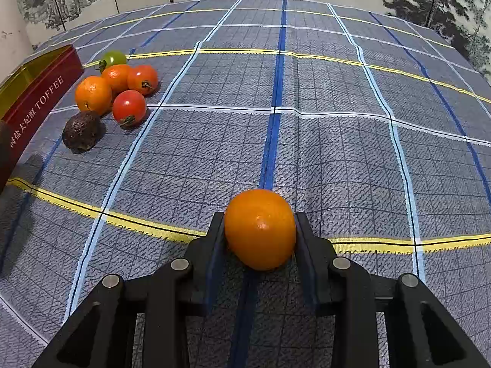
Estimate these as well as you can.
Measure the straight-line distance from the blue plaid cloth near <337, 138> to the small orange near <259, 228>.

Around 10.2 cm, point to point.

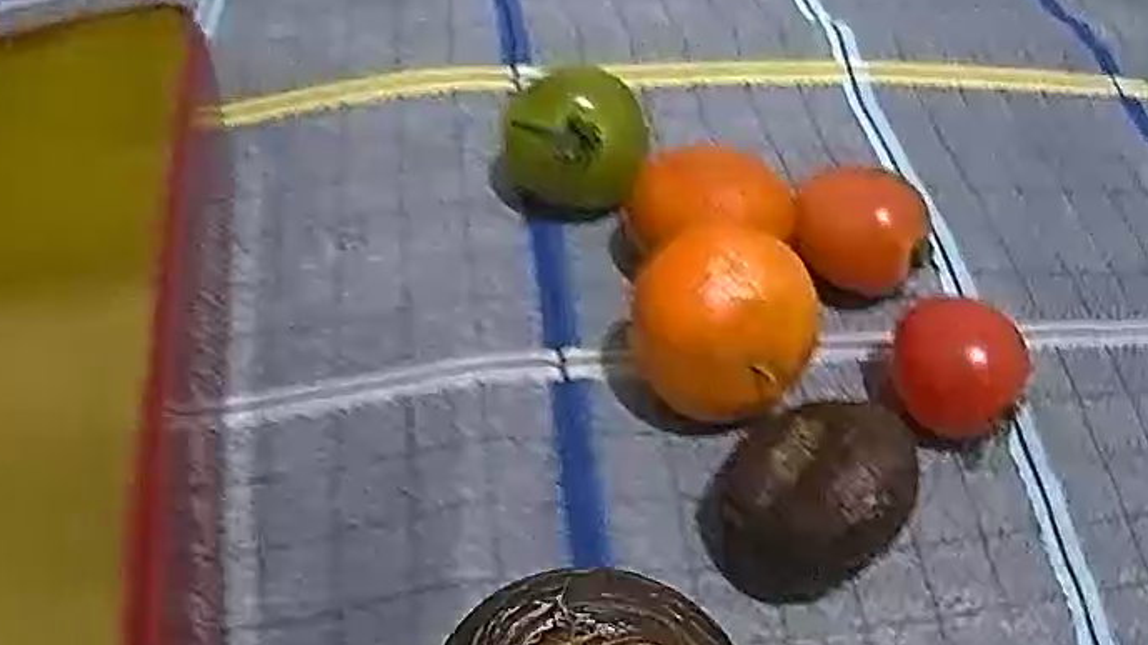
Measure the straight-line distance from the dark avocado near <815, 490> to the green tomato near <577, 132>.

Around 10.6 cm, point to point.

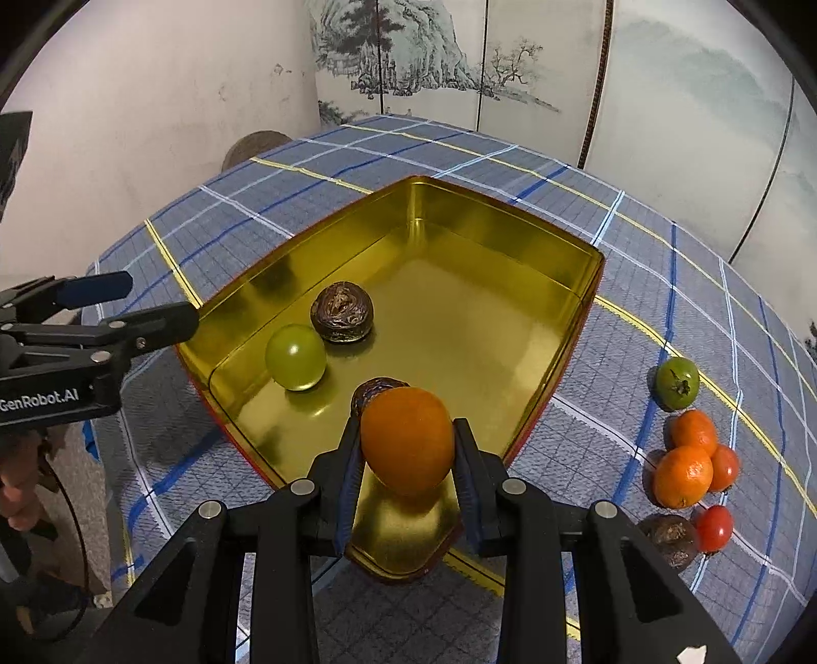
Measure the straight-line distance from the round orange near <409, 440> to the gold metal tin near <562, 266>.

Around 19.5 cm, point to point.

